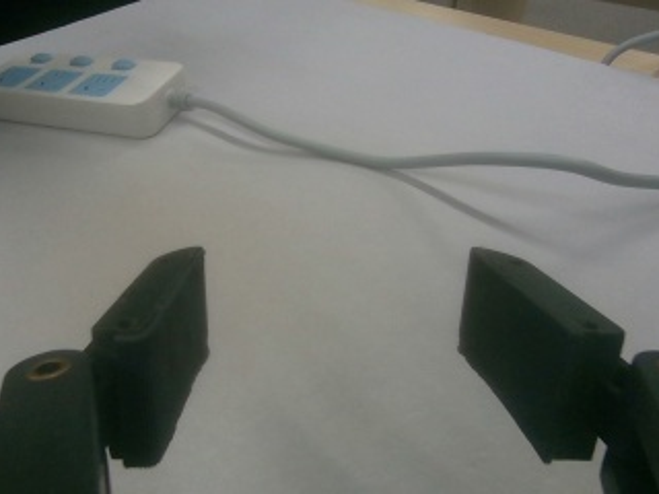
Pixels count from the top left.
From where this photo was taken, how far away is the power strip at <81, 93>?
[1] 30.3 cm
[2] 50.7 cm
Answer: [1] 30.3 cm
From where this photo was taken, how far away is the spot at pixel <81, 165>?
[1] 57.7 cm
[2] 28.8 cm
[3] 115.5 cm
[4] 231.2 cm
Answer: [2] 28.8 cm
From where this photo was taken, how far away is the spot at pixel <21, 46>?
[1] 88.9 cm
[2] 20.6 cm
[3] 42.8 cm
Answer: [3] 42.8 cm
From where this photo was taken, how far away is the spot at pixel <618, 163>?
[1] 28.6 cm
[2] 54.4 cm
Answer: [1] 28.6 cm
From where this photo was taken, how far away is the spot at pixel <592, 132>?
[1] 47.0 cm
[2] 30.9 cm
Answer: [2] 30.9 cm
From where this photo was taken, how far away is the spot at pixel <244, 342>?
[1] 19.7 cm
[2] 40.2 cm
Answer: [1] 19.7 cm
